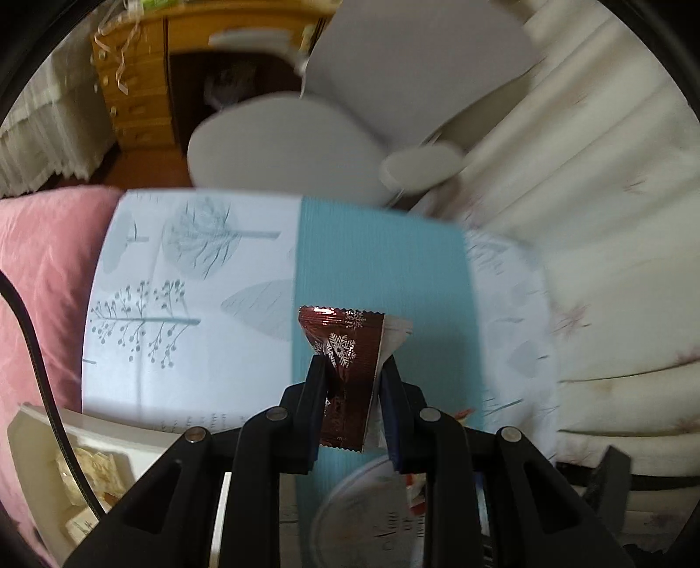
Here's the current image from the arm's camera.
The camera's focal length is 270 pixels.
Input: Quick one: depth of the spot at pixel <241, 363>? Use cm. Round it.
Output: 21 cm
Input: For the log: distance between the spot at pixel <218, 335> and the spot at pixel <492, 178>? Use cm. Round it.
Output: 58 cm
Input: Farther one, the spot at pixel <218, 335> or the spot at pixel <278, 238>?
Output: the spot at pixel <278, 238>
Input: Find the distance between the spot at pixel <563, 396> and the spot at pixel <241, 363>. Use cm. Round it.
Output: 47 cm
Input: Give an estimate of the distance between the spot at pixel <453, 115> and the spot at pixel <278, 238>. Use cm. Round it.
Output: 48 cm
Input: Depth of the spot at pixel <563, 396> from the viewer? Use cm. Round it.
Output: 31 cm
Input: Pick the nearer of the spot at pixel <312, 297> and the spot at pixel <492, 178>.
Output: the spot at pixel <312, 297>
